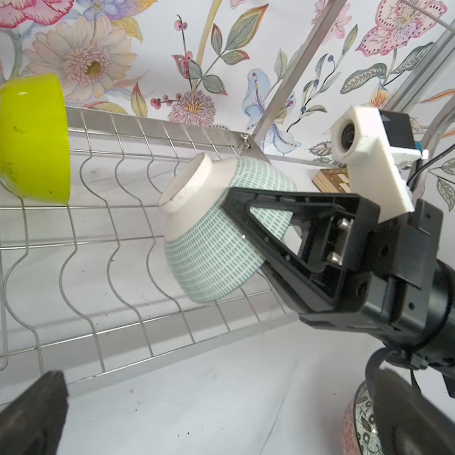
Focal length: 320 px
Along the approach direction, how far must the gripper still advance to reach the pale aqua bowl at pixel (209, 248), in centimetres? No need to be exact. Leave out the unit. 10
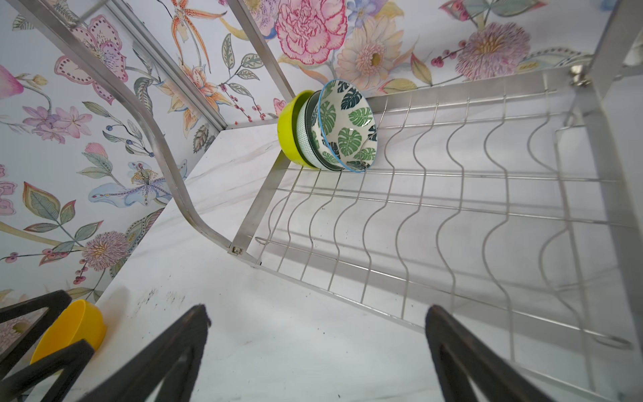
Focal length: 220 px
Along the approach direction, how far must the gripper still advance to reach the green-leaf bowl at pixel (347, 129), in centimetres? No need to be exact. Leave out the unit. 30
